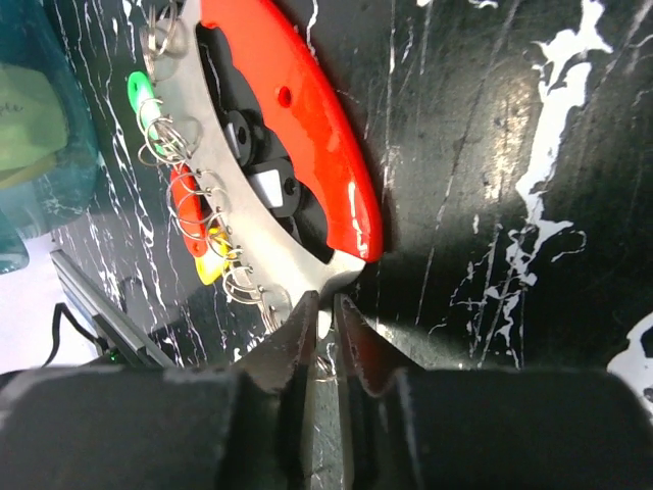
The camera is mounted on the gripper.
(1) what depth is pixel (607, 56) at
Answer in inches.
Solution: Approximately 3 inches.
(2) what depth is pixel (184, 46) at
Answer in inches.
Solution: Approximately 7 inches.
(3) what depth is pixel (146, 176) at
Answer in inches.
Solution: Approximately 10 inches.
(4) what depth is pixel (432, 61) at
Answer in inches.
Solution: Approximately 4 inches.
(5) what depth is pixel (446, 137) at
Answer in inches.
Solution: Approximately 4 inches.
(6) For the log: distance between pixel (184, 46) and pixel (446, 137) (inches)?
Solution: It's about 5 inches.
